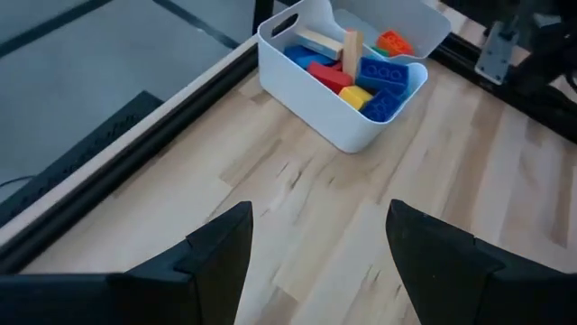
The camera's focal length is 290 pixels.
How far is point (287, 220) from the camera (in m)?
0.329
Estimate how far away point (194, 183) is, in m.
0.327
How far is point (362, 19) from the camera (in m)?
0.528
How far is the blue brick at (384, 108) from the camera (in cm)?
36.8
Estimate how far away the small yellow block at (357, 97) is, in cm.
34.8
